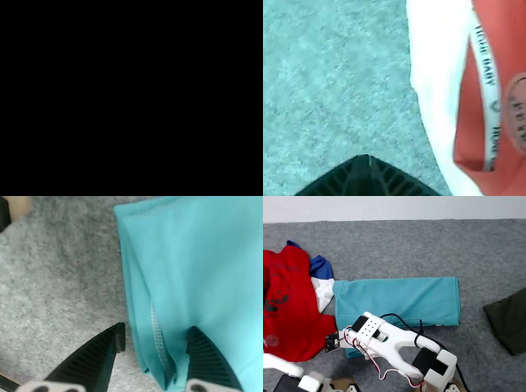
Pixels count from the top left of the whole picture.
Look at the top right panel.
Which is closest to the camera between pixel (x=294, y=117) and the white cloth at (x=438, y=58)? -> white cloth at (x=438, y=58)
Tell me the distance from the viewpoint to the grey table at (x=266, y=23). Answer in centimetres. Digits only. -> 23.1
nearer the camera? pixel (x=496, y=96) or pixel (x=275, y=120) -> pixel (x=496, y=96)
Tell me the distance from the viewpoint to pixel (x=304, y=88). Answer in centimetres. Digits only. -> 23.4
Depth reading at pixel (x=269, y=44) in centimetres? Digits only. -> 23.3
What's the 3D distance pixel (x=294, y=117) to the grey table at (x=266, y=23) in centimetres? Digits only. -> 5.9
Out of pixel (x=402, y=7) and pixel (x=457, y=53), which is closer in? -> pixel (x=457, y=53)
